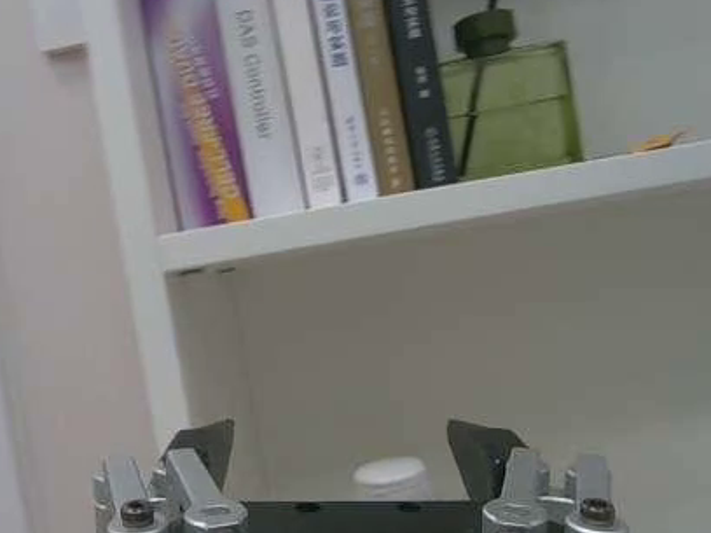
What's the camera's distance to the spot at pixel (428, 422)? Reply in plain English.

That's 58 cm.

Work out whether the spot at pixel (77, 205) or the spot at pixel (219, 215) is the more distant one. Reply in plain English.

The spot at pixel (77, 205) is the farther one.

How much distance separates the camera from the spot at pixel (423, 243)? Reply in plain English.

Approximately 58 cm.

